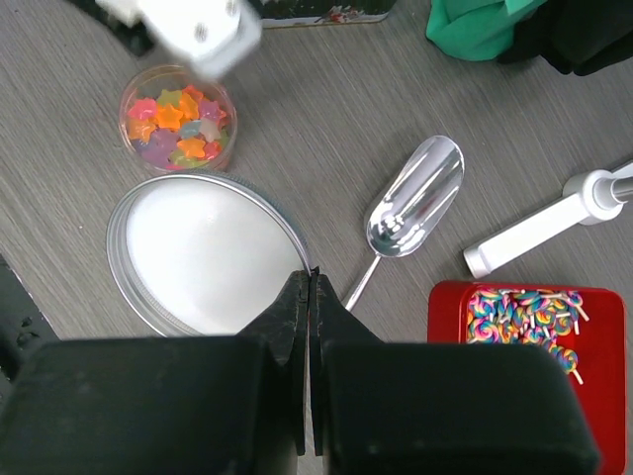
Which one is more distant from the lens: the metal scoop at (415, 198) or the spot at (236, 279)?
That would be the metal scoop at (415, 198).
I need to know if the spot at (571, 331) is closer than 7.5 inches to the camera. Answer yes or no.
no
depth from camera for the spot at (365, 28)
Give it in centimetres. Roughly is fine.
Maybe 38 centimetres.
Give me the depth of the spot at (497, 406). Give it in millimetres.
Somewhere near 33 millimetres.
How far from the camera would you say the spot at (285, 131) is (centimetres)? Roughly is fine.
It's 36 centimetres away.
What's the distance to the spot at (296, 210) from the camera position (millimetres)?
Its depth is about 356 millimetres.
